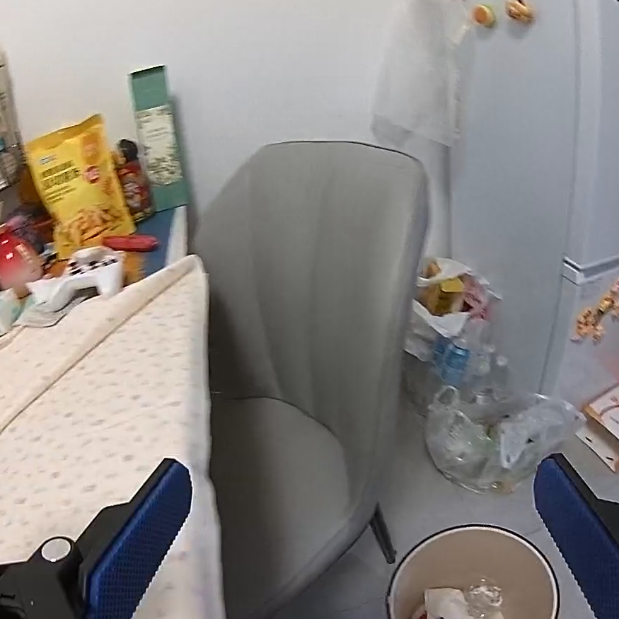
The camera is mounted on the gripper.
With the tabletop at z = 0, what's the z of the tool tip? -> About 182 mm.
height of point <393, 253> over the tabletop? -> About 72 mm.
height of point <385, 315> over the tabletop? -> About 20 mm.
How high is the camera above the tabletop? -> About 287 mm.
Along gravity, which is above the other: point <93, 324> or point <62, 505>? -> Point <93, 324>.
